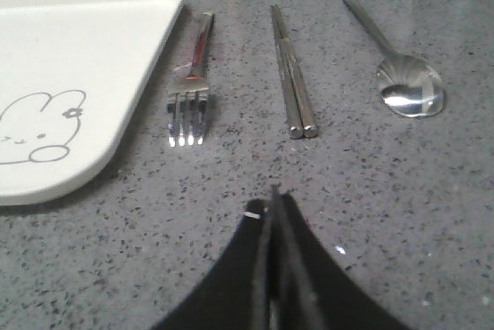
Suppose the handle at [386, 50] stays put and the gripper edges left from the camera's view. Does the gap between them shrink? no
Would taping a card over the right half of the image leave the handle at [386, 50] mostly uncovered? no
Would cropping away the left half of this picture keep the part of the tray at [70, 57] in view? no
